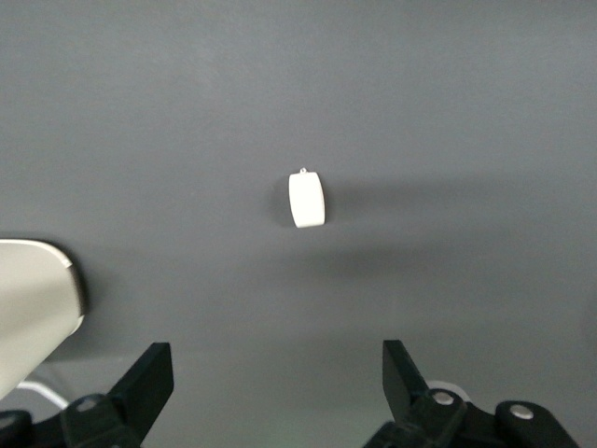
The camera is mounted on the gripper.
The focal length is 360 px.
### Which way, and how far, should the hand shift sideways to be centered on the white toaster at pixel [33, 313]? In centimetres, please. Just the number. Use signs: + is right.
-27.0

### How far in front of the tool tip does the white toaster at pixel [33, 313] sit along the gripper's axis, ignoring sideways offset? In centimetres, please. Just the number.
20.5

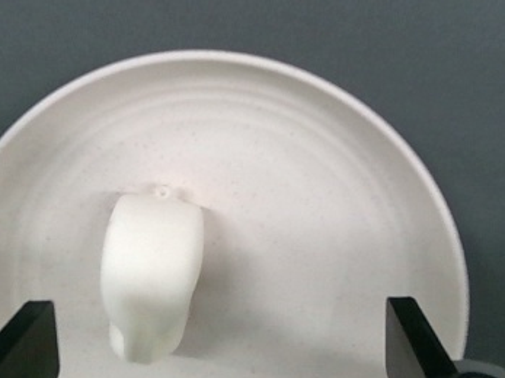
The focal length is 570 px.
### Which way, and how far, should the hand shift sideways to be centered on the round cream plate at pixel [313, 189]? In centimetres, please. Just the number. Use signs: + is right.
3.2

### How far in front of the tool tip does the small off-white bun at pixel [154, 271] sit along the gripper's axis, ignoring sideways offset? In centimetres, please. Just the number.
4.2

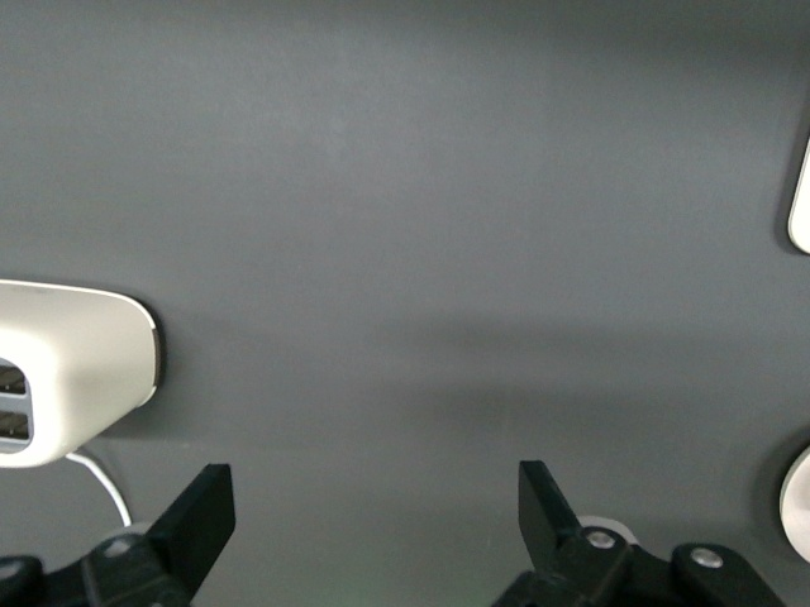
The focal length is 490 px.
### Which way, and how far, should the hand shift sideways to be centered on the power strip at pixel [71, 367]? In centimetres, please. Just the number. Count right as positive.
-28.0

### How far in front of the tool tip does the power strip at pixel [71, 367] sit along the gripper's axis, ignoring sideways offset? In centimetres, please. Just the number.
25.3

